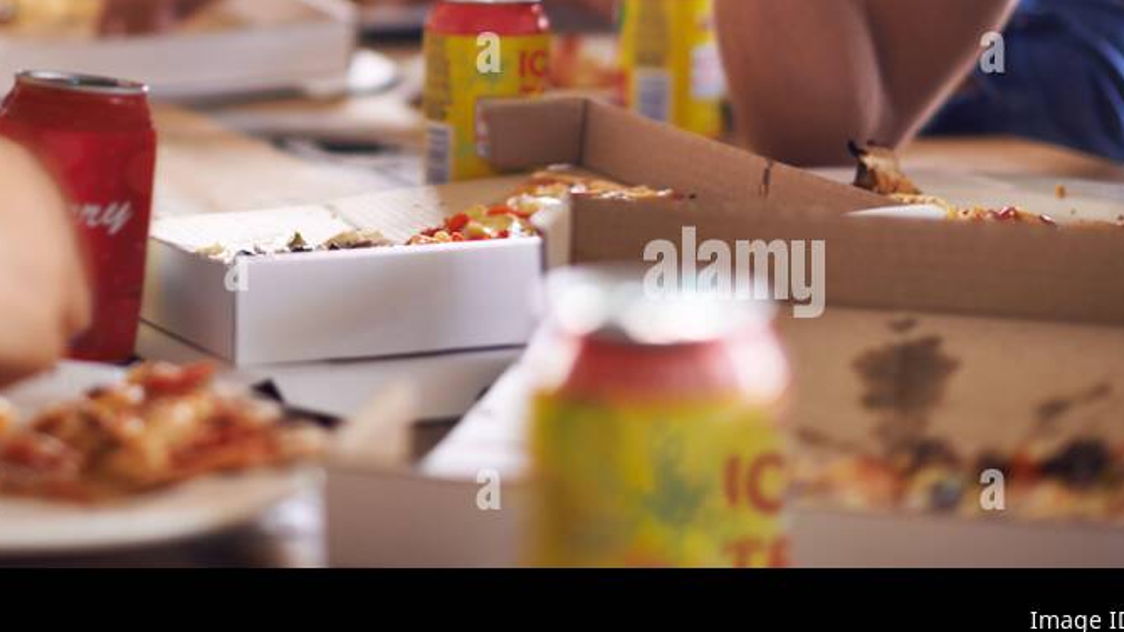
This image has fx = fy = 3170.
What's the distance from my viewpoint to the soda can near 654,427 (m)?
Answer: approx. 0.898 m
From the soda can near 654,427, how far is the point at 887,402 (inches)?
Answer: approx. 10.5 in
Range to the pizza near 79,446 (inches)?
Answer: approx. 42.1 in
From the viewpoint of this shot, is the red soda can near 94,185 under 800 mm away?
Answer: no
